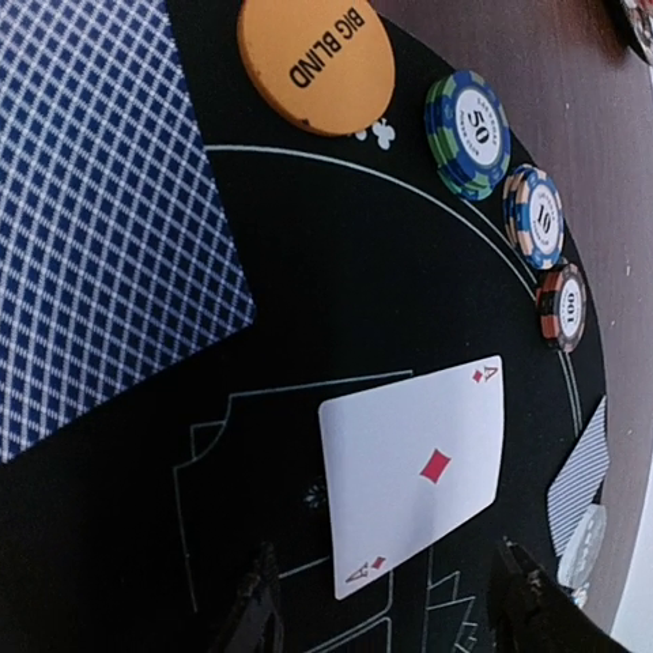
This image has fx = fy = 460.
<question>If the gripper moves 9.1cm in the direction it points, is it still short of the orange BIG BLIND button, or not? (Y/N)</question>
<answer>N.</answer>
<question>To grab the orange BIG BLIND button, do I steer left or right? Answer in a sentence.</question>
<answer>To center on the orange BIG BLIND button, the arm must translate left.</answer>
